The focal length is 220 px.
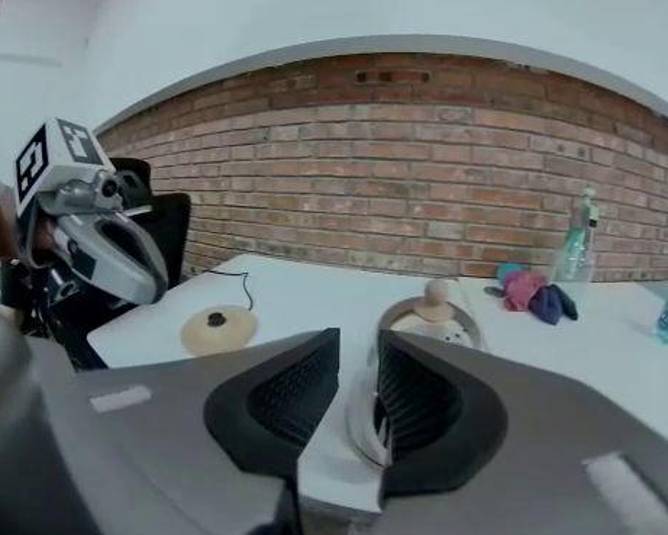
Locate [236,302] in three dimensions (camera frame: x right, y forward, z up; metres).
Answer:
(-0.246, 0.553, -0.093)

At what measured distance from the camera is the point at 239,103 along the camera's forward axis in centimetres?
66.0

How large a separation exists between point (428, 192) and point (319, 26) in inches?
22.76

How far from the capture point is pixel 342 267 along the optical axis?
0.76 metres

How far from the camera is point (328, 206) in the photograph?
698mm

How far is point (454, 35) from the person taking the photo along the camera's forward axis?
0.966 ft

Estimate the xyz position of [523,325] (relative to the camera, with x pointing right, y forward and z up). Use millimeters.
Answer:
(431, 407, -156)

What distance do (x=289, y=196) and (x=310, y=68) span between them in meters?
0.44

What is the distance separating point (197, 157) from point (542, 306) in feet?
4.25

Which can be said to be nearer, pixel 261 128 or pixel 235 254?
pixel 261 128

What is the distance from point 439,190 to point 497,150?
0.22m

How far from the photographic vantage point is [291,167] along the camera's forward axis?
687 millimetres

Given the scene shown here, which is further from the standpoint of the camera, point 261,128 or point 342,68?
point 261,128

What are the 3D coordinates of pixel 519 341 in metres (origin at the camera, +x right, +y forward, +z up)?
(0.380, 0.370, -0.175)

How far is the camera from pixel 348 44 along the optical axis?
1.328 feet

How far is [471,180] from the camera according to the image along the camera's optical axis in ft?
1.74

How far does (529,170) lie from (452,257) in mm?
367

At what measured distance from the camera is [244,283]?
64.4 centimetres

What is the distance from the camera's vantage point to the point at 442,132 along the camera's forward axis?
50.6 centimetres

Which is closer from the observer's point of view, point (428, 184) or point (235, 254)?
point (428, 184)

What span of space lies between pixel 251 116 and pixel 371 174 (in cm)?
50.0
